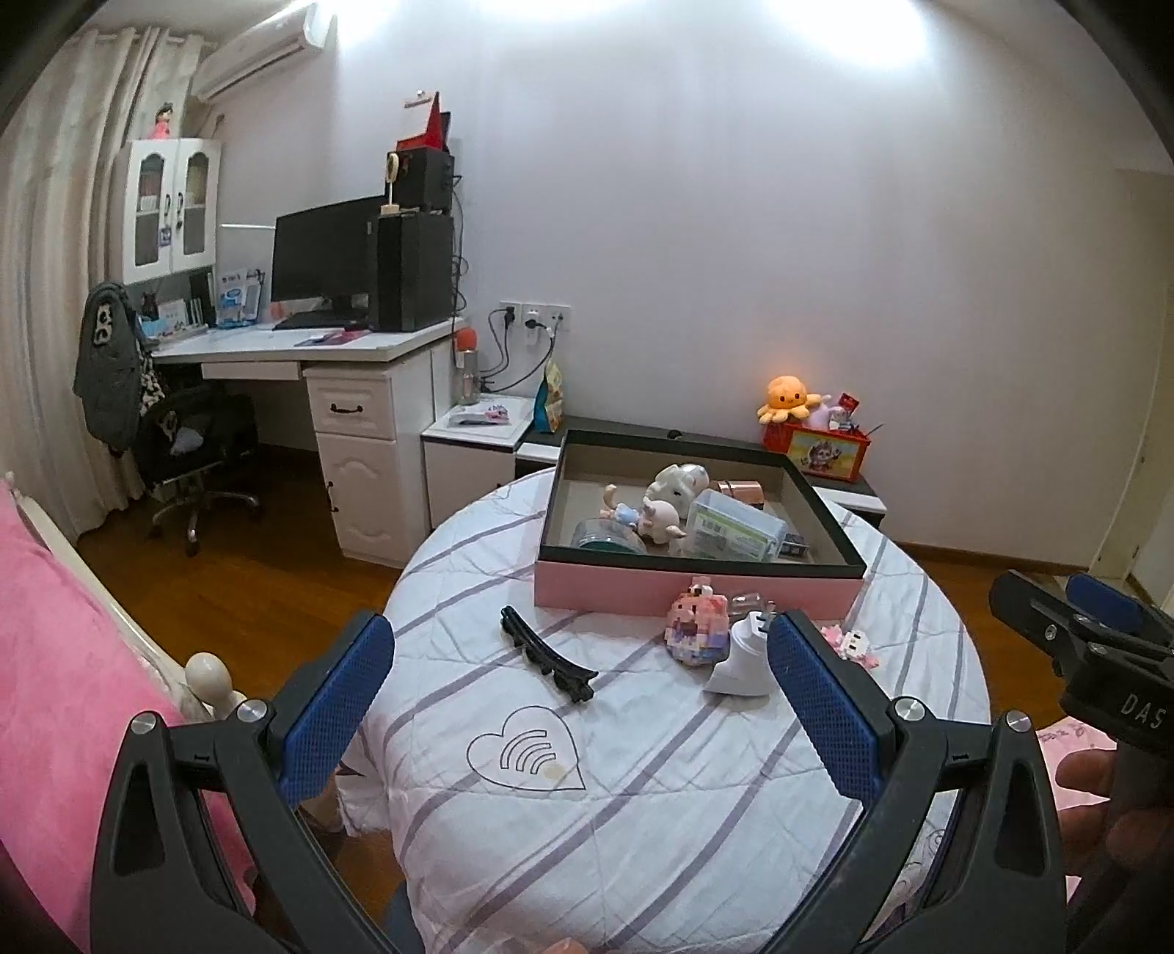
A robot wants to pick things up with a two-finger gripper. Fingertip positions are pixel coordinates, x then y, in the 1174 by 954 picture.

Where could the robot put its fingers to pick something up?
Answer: [[521, 671], [561, 647]]

